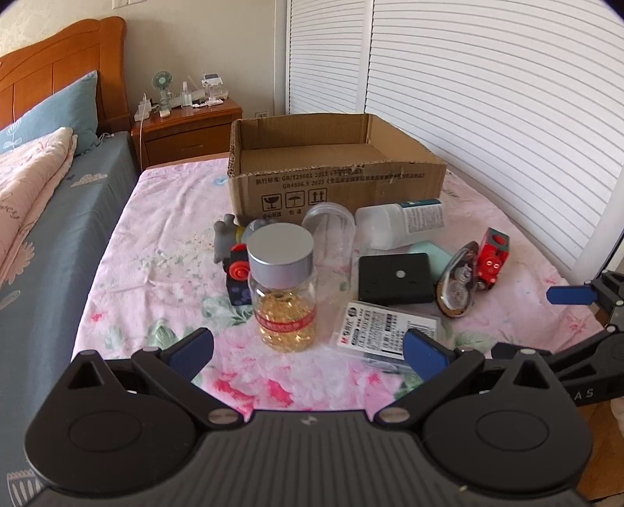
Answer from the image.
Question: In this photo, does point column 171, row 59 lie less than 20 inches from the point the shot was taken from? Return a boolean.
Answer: False

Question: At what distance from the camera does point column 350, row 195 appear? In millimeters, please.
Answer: 308

